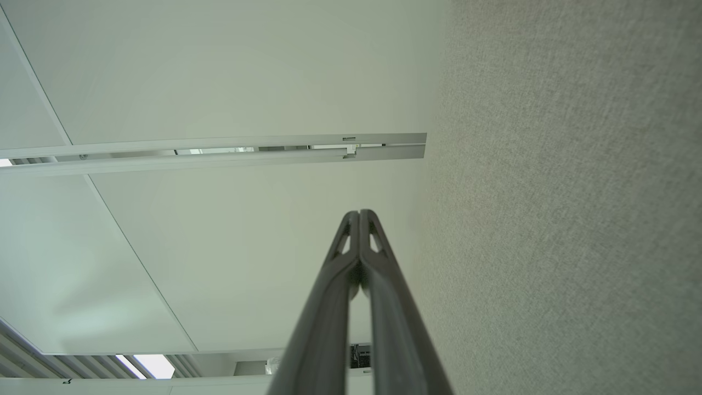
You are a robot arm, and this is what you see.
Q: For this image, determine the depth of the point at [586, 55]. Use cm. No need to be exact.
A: 14 cm
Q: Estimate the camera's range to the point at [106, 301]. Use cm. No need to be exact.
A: 109 cm
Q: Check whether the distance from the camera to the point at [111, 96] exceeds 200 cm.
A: Nope
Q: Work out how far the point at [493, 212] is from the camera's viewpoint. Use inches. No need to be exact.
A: 9 in
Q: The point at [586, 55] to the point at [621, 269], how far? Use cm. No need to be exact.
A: 11 cm
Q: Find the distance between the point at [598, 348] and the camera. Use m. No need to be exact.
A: 0.14 m
